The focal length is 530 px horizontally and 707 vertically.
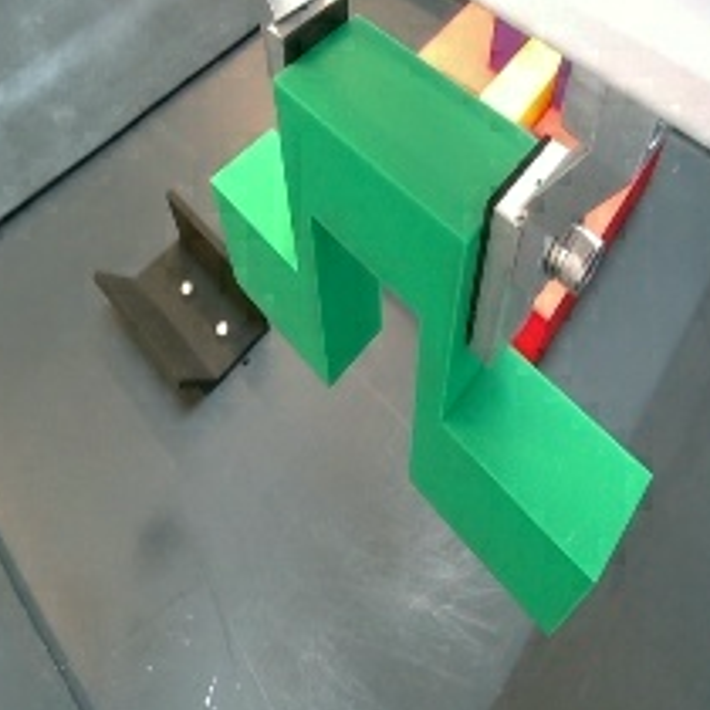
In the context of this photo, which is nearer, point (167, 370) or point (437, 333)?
point (437, 333)

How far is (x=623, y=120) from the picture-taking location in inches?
3.26

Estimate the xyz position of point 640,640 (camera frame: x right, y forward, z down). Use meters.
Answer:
(0.159, 0.288, 0.120)

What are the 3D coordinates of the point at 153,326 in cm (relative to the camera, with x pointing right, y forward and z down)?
(-16.5, 43.9, -1.8)

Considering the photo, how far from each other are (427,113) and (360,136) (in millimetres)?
17

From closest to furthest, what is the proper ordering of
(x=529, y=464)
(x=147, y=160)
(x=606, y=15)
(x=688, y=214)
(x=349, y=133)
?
(x=606, y=15) < (x=349, y=133) < (x=529, y=464) < (x=688, y=214) < (x=147, y=160)

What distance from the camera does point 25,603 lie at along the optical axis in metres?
0.373

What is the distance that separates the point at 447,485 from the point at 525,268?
74 millimetres

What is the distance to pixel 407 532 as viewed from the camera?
1.249 feet

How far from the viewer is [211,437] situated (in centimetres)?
42.0

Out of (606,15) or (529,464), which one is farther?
(529,464)

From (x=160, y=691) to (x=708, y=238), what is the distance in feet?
1.770

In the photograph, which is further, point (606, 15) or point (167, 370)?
point (167, 370)

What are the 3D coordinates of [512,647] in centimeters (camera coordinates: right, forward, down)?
(10.4, 34.5, 14.5)

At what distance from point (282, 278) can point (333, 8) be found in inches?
2.94

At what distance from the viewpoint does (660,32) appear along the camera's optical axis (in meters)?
0.060

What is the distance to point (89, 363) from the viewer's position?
455mm

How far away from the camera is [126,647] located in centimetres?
35.8

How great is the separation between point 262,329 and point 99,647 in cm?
21.1

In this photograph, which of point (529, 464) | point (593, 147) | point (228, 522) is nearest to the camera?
point (593, 147)

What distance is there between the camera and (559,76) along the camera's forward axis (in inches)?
18.68

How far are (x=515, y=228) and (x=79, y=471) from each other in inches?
15.98

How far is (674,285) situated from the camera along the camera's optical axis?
0.461 m
